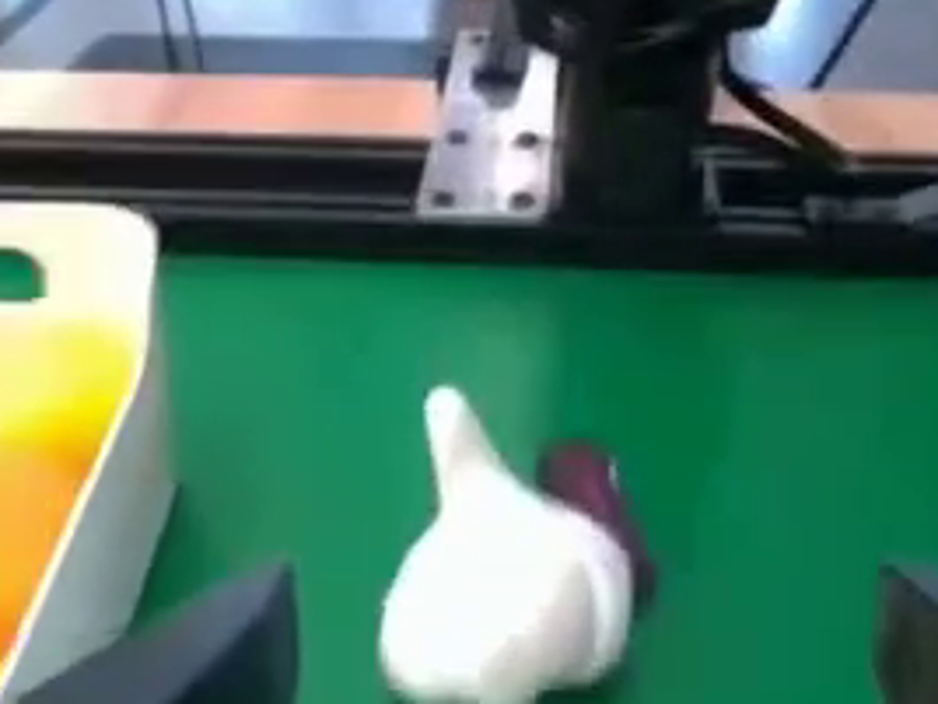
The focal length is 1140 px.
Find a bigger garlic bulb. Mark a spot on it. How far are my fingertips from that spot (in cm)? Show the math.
Where the fingertips would meet: at (593, 636), depth: about 11.0 cm
Bigger garlic bulb: at (498, 607), depth: about 27.0 cm
Ahead = object depth - fingertip depth = 27.0 - 11.0 = 16.0 cm
Right of the fingertips: about -0.8 cm
Down from the fingertips: about 2.1 cm
Straight-line distance = sqrt(ahead^2 + right^2 + down^2) = sqrt(16.0^2 + (-0.8)^2 + 2.1^2) = 16.2 cm
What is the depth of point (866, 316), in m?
0.420
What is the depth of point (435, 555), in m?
0.281
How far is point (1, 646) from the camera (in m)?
0.263
